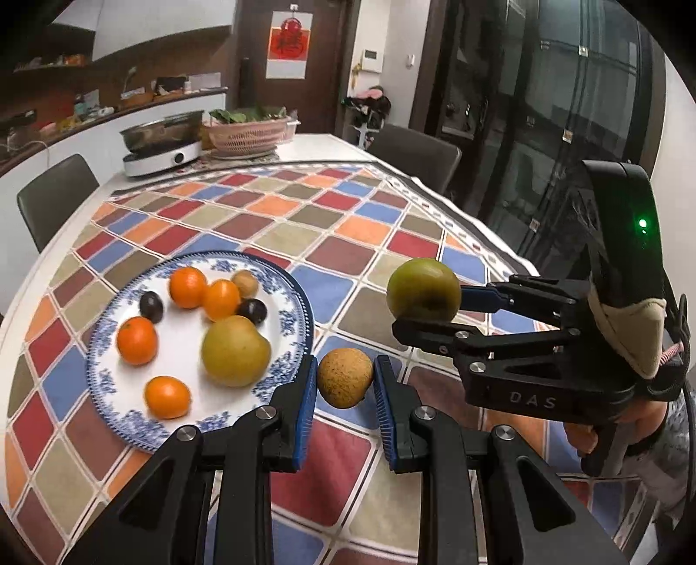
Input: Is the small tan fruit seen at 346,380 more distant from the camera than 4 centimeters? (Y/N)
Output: Y.
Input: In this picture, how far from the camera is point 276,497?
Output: 12.6 centimeters.
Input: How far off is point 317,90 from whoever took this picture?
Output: 180.0 centimeters.
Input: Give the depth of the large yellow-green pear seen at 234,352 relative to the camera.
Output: 15.6 centimeters.
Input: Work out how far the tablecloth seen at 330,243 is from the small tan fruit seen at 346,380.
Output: 25.7 centimeters.
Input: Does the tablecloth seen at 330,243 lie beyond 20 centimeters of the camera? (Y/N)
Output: Y.
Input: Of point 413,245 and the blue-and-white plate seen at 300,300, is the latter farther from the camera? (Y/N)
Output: N.
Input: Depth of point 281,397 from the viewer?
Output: 8.7 centimeters.
